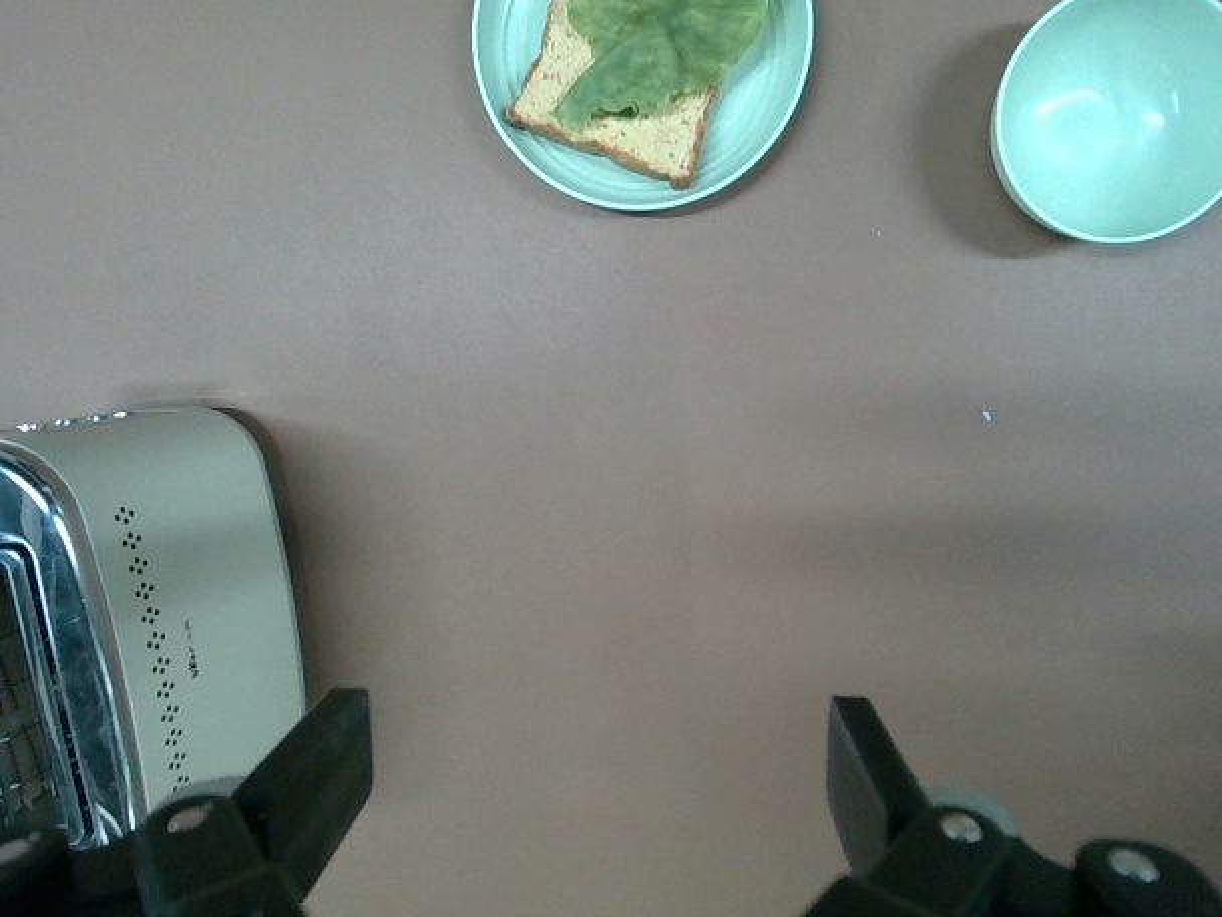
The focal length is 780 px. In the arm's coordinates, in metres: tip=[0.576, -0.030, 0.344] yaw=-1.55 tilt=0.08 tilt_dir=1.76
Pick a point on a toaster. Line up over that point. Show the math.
Toaster: pixel (179, 594)
Going straight down, the gripper lands at: (674, 484)
Offset right in the picture ≈ -0.261 m
Offset up in the picture ≈ -0.040 m
Picture right, in the arm's axes = (cos(yaw), sin(yaw)) = (cos(-1.55), sin(-1.55)) = (0.021, -1.000)
Picture up, in the arm's axes = (-sin(yaw), cos(yaw)) = (1.000, 0.021)
Move = offset right × picture right + offset up × picture up = -0.261 × (0.021, -1.000) + (-0.040) × (1.000, 0.021) = (-0.045, 0.260) m
Target = tip + move = (0.576, -0.030) + (-0.045, 0.260) = (0.531, 0.230) m
Distance to move = √((-0.045)² + 0.260²) = 0.264 m
Already lined up (within 0.02 m)? 0.264 ≥ 0.02, so no
